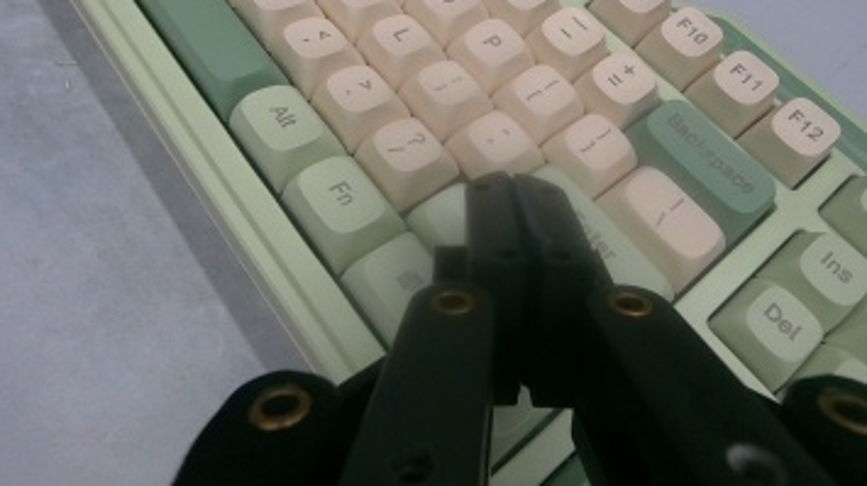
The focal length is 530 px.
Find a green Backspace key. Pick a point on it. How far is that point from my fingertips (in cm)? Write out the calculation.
Where the fingertips would meet: at (507, 236), depth ≈ 11.2 cm
Green Backspace key: at (707, 162), depth ≈ 12.5 cm
Ahead = object depth - fingertip depth = 12.5 - 11.2 = 1.3 cm
Right of the fingertips ≈ 4.8 cm
Down from the fingertips ≈ -1.7 cm
Distance = √(ahead² + right² + down²) = √(1.3² + 4.8² + (-1.7)²) = 5.3 cm
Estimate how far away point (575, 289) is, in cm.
7.5
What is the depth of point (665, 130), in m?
0.128
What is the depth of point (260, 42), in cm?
13.4
